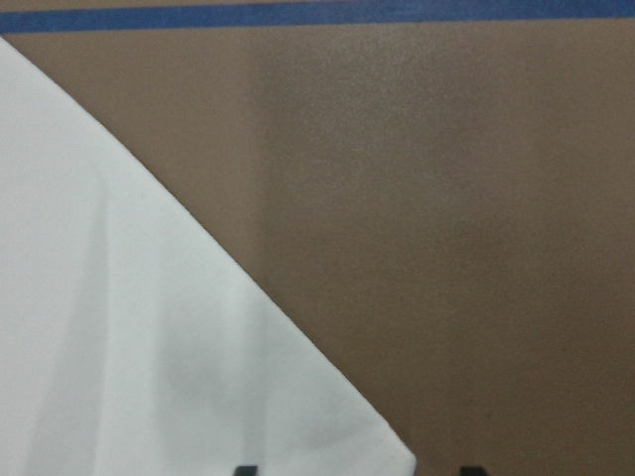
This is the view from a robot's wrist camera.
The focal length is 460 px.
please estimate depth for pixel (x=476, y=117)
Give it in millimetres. 172 millimetres
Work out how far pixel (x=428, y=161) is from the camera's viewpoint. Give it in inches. 6.7 inches
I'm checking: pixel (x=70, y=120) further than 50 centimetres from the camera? No
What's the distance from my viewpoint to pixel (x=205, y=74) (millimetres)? 184 millimetres
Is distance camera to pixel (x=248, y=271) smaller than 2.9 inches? No
